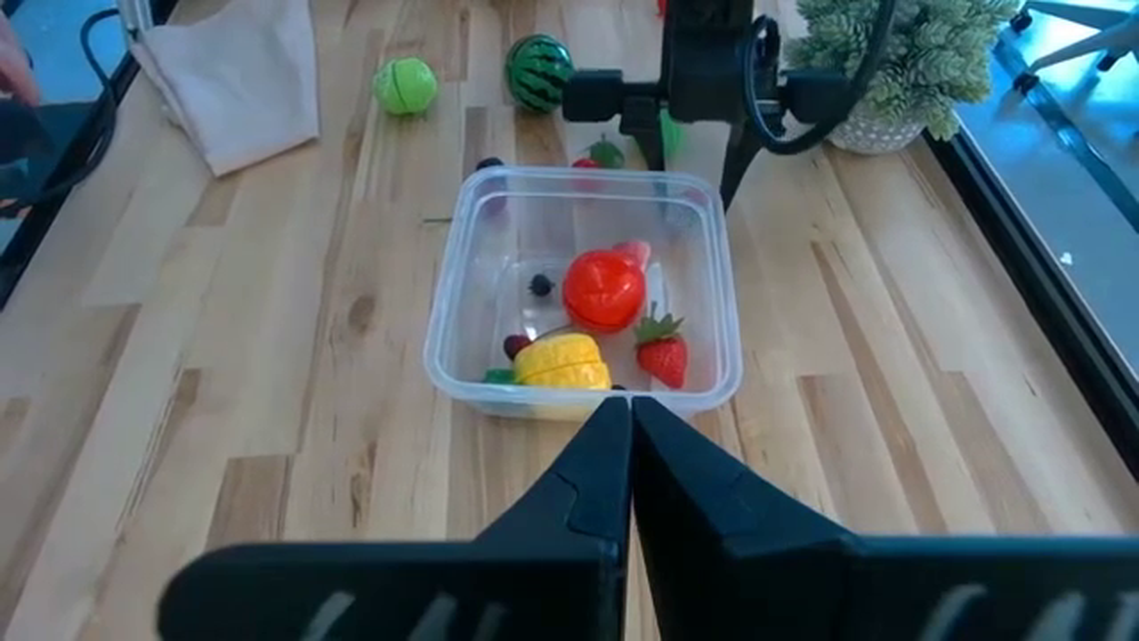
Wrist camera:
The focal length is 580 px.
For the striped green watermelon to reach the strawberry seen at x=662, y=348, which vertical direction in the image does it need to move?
Down.
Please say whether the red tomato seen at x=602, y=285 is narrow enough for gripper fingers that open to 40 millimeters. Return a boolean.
False
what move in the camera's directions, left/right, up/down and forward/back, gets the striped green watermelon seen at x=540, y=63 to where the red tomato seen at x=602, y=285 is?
47 millimeters right, 193 millimeters down, 114 millimeters back.
